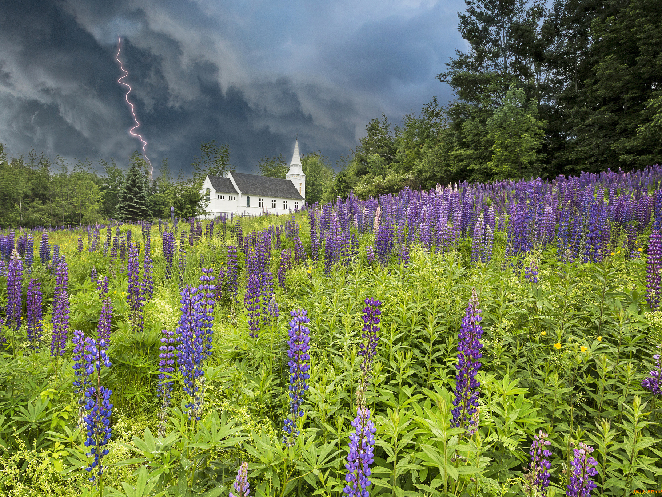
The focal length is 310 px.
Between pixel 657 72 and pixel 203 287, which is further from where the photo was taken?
pixel 657 72

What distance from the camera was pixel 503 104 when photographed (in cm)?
2634

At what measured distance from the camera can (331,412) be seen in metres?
2.02

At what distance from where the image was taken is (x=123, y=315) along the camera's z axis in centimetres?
421

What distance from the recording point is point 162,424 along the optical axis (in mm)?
1928

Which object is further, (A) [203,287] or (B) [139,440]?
(A) [203,287]

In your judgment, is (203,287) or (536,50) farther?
(536,50)

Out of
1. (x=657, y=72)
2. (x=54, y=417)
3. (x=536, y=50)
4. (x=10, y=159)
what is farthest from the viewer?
(x=10, y=159)

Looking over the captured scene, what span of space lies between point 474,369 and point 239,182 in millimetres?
66141

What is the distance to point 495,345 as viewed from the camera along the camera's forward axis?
2545mm

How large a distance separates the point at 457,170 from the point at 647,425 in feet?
102

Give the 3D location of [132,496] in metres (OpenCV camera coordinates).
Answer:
(-0.90, 1.13, 1.35)

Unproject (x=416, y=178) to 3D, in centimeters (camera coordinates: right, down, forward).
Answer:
(875, -719, 3221)

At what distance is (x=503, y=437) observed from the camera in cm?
182

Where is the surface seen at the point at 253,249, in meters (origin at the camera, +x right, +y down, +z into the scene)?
(-1.33, 0.01, 5.18)

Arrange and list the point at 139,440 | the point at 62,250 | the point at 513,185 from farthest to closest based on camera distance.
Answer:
the point at 513,185 > the point at 62,250 > the point at 139,440

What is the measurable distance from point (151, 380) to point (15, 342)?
1.96 metres

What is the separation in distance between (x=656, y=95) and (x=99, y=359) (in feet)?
113

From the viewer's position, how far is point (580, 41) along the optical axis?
3084cm

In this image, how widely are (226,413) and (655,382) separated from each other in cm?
305

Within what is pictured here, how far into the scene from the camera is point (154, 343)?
12.1 feet

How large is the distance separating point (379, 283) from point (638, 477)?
7.99 feet

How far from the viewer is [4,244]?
8.26 meters
